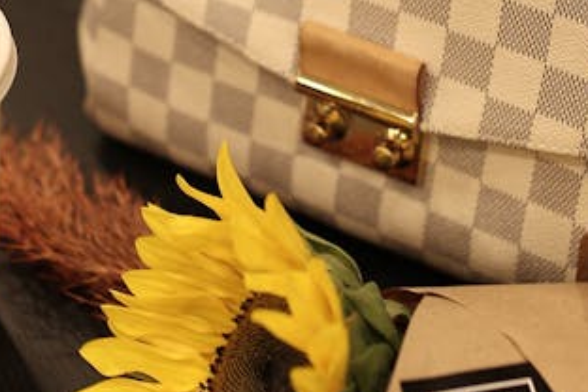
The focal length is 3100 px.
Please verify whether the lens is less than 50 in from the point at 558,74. yes
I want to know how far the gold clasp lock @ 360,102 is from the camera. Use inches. The gold clasp lock @ 360,102 sits about 38.3 in away.
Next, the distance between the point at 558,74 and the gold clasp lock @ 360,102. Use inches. Around 2.7 in.
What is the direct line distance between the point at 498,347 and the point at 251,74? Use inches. Approximately 6.0 in.
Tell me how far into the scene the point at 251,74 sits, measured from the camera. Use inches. 39.5 in, roughly.
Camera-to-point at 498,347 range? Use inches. It's roughly 35.2 in from the lens.
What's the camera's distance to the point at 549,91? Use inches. The camera is 37.1 in from the point at 549,91.
